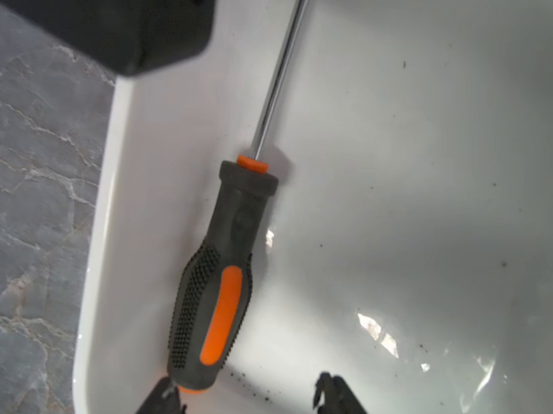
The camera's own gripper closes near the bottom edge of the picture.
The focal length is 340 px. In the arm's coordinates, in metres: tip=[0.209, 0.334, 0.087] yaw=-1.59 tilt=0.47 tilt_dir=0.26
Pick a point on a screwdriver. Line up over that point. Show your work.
Screwdriver: at (216, 289)
Spot straight below the gripper: (266, 318)
Gap right in the picture ≈ -0.017 m
Gap up in the picture ≈ 0.020 m
Picture right, in the arm's axes = (cos(yaw), sin(yaw)) = (cos(-1.59), sin(-1.59)) = (-0.019, -1.000)
Picture up, in the arm's axes = (-sin(yaw), cos(yaw)) = (1.000, -0.019)
Move = gap right × picture right + gap up × picture up = -0.017 × (-0.019, -1.000) + 0.020 × (1.000, -0.019) = (0.020, 0.017) m
New position = tip + move = (0.209, 0.334) + (0.020, 0.017) = (0.229, 0.351) m
Distance to move = √(0.020² + 0.017²) = 0.026 m
Lined up before the move (within 0.02 m)? 0.026 ≥ 0.02, so no
